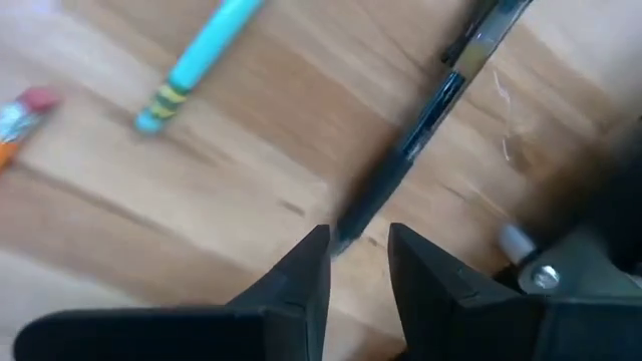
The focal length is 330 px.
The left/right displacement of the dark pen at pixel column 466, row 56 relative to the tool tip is 3.6 centimetres right.
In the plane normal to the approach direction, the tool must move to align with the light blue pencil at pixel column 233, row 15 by 3.8 centimetres left and 6.8 centimetres up.
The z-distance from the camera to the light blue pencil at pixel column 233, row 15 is 9.4 centimetres.
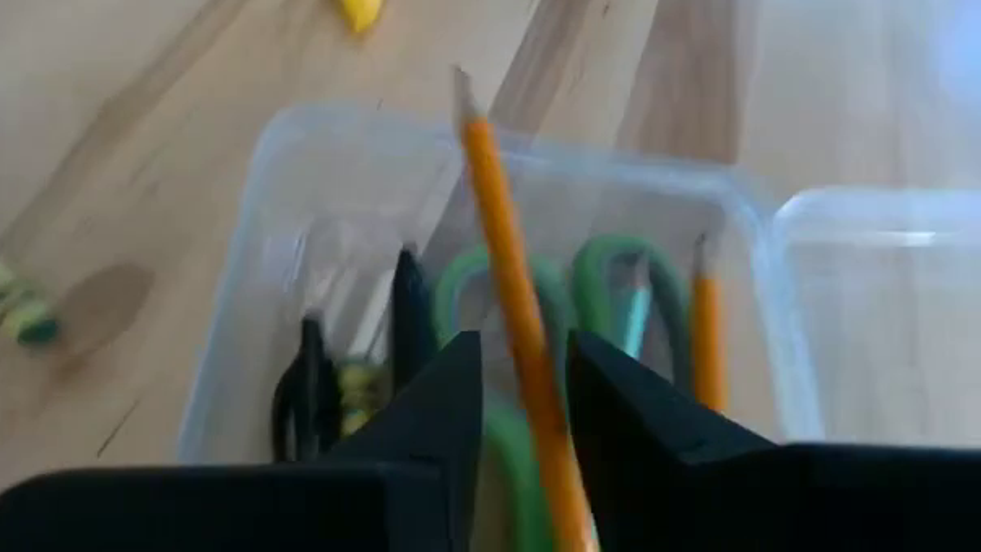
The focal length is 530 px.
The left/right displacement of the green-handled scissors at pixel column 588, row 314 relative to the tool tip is 2.1 centimetres right.
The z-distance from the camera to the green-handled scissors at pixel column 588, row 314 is 14.2 centimetres.
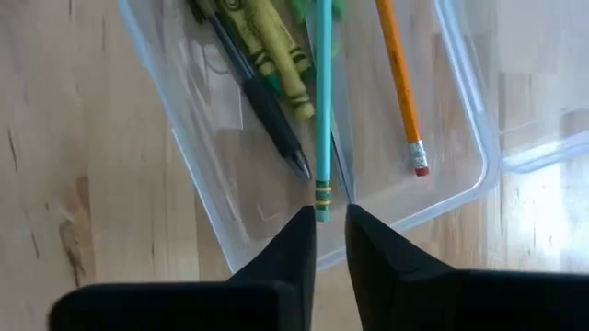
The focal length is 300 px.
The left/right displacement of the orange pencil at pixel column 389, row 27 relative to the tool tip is 3.5 centimetres right.
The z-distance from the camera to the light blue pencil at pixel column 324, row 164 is 12.7 centimetres.
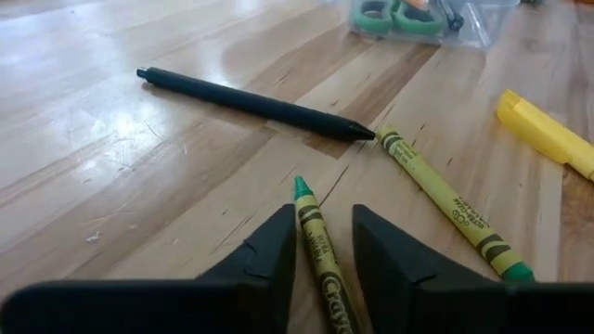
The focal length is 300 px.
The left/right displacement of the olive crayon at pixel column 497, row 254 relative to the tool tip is 5.6 centimetres right.
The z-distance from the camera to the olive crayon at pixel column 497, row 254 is 9.8 centimetres.
